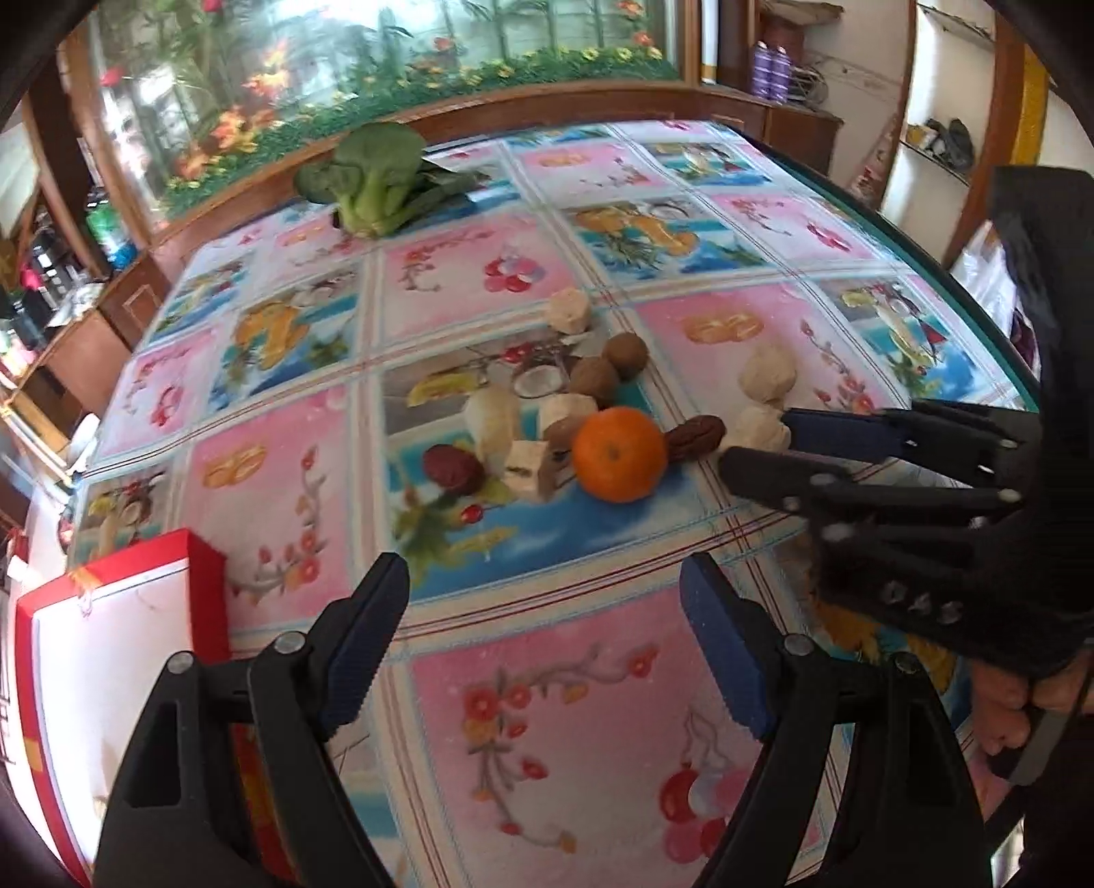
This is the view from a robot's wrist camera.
How far into the scene is the orange seen at (619,453), counting from the camera? Measure in inches. Roughly is fine.
Answer: roughly 6in
Determine whether the orange seen at (619,453) is wider than 0.6in. Write 1 for yes and 0 for no.
Answer: 1
Distance, the leafy green vegetable seen at (373,179) to the orange seen at (619,453)? Measure in inches. Roughly is fine.
Answer: roughly 12in
